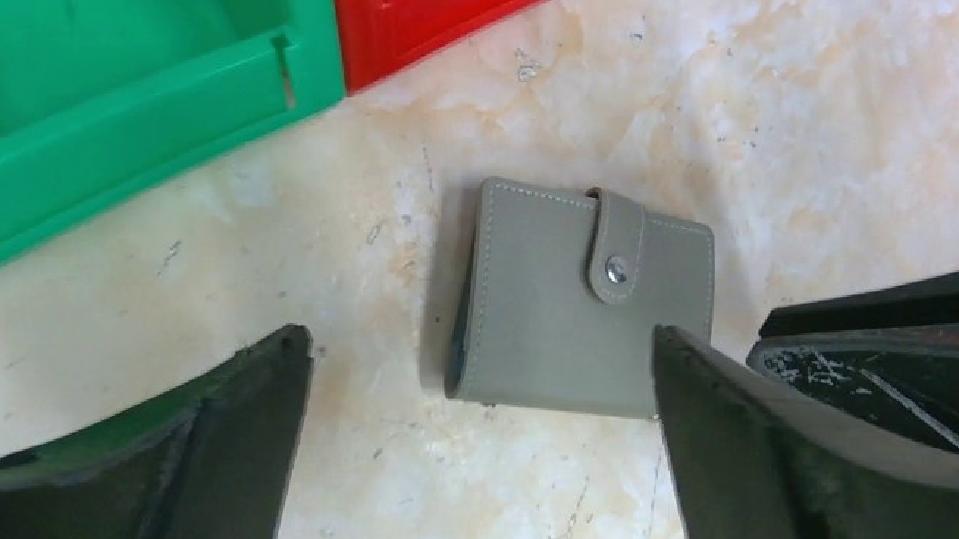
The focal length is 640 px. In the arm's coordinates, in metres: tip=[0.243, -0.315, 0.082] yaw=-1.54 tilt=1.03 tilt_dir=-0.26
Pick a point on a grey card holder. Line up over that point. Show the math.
Grey card holder: pixel (591, 268)
Spot straight below the gripper: (387, 336)
Gap right in the picture ≈ 0.067 m
Gap up in the picture ≈ 0.024 m
Picture right, in the arm's axes = (cos(yaw), sin(yaw)) = (cos(-1.54), sin(-1.54)) = (0.031, -1.000)
Picture up, in the arm's axes = (-sin(yaw), cos(yaw)) = (1.000, 0.031)
Move = gap right × picture right + gap up × picture up = 0.067 × (0.031, -1.000) + 0.024 × (1.000, 0.031) = (0.026, -0.066) m
New position = tip + move = (0.243, -0.315) + (0.026, -0.066) = (0.269, -0.381) m
Distance to move = √(0.026² + (-0.066)²) = 0.071 m
Lined up to begin with (within 0.02 m)? 0.071 ≥ 0.02, so no
